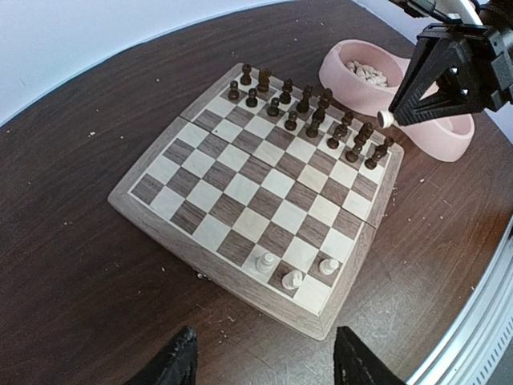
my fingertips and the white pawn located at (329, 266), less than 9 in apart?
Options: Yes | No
Yes
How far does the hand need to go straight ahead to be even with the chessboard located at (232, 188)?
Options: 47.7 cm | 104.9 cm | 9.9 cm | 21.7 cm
21.7 cm
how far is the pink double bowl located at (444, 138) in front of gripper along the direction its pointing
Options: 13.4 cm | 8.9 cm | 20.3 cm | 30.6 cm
30.6 cm
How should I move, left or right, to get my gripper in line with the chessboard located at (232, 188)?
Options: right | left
left
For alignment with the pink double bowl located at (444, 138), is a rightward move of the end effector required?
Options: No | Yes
Yes
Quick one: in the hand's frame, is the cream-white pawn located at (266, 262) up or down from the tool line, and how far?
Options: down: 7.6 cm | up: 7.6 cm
down: 7.6 cm
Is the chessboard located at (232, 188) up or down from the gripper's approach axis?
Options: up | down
down
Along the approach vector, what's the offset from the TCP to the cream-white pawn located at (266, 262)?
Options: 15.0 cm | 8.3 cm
15.0 cm
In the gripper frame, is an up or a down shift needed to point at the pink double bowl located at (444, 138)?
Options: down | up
up
